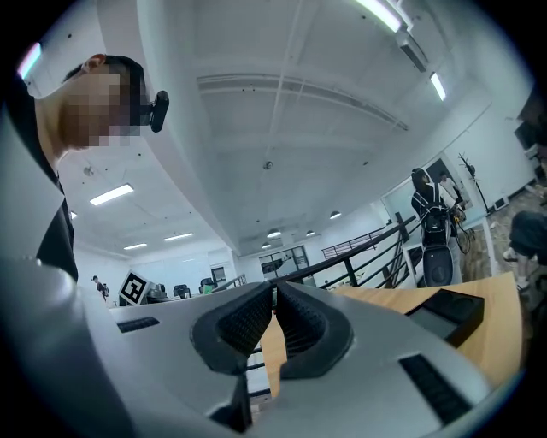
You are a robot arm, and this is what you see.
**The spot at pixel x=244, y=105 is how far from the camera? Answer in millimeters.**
1710

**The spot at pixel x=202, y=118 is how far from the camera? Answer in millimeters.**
1640

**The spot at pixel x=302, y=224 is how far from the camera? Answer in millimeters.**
7243

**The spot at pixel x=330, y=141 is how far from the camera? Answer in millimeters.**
2949

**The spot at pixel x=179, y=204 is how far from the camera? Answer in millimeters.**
3803

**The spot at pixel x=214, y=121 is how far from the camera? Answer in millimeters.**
1810

